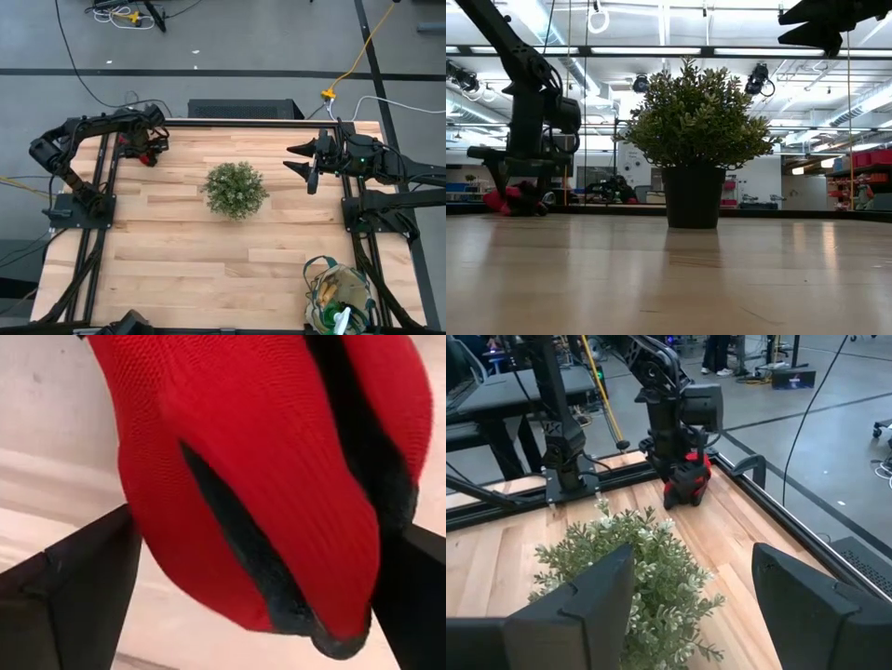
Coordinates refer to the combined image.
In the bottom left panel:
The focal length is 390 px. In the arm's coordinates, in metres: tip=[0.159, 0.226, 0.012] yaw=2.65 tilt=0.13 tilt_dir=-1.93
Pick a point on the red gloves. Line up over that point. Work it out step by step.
Red gloves: pixel (246, 416)
Going straight down, the gripper lands at: (248, 524)
Offset right in the image ≈ -0.004 m
Offset up in the image ≈ 0.034 m
Image right, in the arm's axes = (cos(yaw), sin(yaw)) = (cos(2.65), sin(2.65)) = (-0.882, 0.472)
Image up, in the arm's axes = (-sin(yaw), cos(yaw)) = (-0.472, -0.882)
Move = offset right × image right + offset up × image up = -0.004 × (-0.882, 0.472) + 0.034 × (-0.472, -0.882) = (-0.013, -0.032) m
Target = tip + move = (0.159, 0.226) + (-0.013, -0.032) = (0.146, 0.194) m
Length of the move = √((-0.013)² + (-0.032)²) = 0.035 m
Lined up before moving (within 0.02 m)? 0.035 ≥ 0.02, so no
